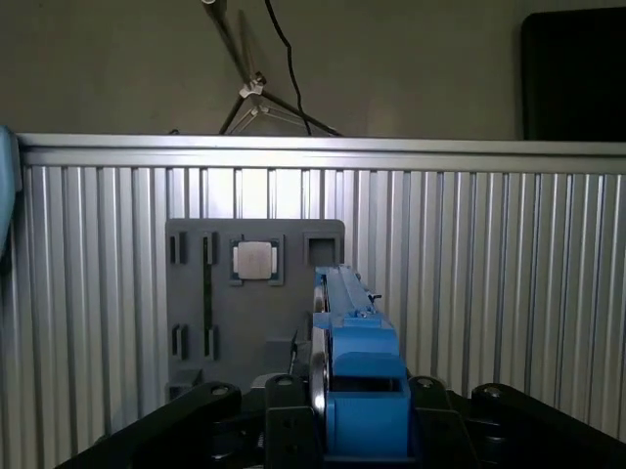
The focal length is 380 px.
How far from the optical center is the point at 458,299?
0.464m

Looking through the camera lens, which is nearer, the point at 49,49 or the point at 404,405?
the point at 404,405

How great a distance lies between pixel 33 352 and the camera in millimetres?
450

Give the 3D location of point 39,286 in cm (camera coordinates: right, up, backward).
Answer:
(-32.3, -5.9, -44.5)

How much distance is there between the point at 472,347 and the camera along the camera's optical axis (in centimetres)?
46.8

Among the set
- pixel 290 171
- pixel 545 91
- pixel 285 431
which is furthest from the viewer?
pixel 545 91

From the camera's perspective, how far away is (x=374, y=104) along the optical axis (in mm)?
1230

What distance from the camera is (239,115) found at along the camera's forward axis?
1.110 meters

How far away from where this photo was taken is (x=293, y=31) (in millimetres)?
1208

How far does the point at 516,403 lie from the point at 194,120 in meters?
1.276

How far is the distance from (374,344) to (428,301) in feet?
1.253

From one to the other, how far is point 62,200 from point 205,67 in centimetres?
92.3

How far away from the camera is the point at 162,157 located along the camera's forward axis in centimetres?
44.0

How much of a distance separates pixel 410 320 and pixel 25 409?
1.551 ft

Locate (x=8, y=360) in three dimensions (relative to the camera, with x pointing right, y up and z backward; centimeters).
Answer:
(-36.3, -14.6, -44.9)

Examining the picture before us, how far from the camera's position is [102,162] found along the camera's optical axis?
1.437 feet

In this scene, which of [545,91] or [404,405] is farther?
[545,91]
